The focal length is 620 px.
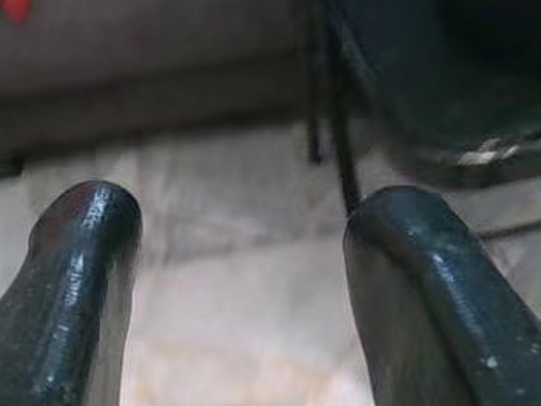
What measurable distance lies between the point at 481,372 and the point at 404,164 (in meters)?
0.481

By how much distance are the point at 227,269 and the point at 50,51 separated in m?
0.416

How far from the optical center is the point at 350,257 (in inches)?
4.19

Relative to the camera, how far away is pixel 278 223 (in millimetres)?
985

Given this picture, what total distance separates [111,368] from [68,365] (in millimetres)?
18

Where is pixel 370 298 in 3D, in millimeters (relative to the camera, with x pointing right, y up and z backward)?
(15, -15, -97)

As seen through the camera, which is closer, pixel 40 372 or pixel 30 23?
pixel 40 372

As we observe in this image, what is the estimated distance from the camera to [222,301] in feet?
2.972

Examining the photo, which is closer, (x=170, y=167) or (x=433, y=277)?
(x=433, y=277)

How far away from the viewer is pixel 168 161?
1.107m

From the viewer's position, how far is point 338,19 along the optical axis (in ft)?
2.133

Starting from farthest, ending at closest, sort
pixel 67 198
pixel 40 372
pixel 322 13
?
1. pixel 322 13
2. pixel 67 198
3. pixel 40 372

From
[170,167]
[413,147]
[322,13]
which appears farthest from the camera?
[170,167]

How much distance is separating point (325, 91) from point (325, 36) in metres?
0.061

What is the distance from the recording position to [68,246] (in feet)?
0.249

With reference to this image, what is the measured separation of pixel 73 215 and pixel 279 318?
2.659 feet

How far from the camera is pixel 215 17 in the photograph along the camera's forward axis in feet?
2.822

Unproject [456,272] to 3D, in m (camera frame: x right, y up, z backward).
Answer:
(0.022, -0.008, -0.075)

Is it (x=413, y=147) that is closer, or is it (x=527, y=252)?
(x=413, y=147)

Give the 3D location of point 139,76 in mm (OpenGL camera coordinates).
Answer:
(-202, 194, -935)

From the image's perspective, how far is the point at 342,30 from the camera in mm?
638

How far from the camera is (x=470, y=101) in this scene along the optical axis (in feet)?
1.733
